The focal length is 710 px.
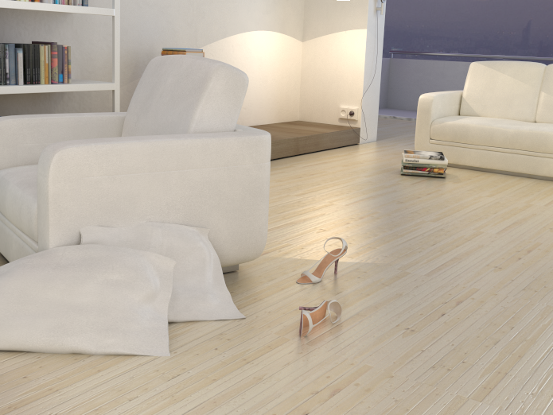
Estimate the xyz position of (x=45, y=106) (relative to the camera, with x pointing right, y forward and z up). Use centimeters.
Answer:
(-152, 462, 67)

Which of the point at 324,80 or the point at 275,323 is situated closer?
the point at 275,323

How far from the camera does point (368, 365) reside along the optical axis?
211cm

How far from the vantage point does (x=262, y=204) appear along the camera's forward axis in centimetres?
277

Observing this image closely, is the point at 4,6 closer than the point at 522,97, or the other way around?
the point at 4,6

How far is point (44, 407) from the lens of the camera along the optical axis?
5.88ft

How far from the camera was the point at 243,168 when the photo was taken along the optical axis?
267cm

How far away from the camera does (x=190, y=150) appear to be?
2516mm

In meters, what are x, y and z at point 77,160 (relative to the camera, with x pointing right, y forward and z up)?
(-0.65, 2.29, 0.15)

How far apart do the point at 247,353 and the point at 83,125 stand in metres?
1.44

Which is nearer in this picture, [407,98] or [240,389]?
[240,389]

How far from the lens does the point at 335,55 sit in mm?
6749

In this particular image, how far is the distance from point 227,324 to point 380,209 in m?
1.94

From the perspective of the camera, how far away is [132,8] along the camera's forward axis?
200 inches

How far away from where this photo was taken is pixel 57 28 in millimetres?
4589

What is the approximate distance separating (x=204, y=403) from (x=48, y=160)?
3.11 ft

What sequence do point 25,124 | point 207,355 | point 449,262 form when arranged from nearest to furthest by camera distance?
point 207,355, point 25,124, point 449,262

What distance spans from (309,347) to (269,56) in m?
4.70

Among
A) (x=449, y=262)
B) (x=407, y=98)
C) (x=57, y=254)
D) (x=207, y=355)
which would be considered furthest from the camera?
(x=407, y=98)

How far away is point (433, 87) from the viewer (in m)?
10.1

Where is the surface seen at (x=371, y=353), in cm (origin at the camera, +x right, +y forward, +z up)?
(29, 219, -45)

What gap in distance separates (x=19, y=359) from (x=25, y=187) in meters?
0.74

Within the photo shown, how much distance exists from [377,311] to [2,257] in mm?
1559
